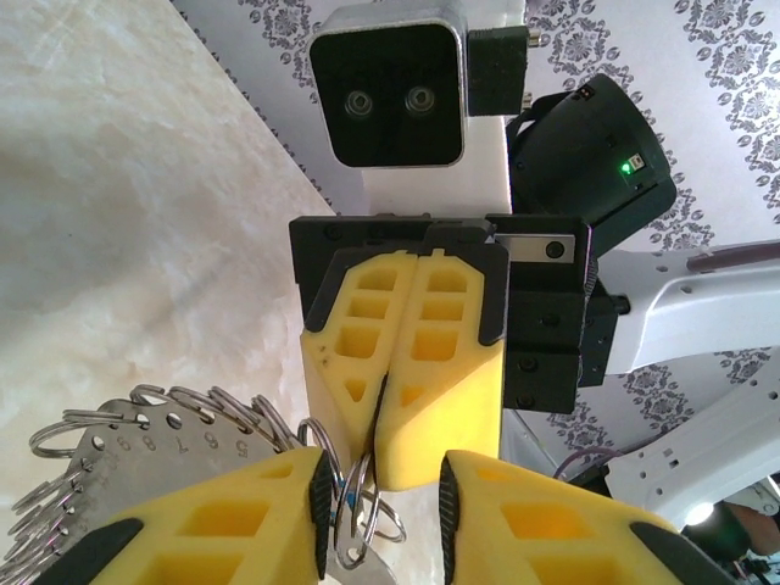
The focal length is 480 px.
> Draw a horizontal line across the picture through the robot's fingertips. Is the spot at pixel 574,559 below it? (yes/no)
Yes.
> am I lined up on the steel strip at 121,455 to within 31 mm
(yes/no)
no
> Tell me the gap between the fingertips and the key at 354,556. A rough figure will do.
The key at 354,556 is 1 in away.
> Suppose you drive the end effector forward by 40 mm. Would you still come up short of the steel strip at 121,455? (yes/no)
no
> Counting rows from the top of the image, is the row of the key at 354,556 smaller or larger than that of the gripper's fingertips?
The row number is larger for the key at 354,556.
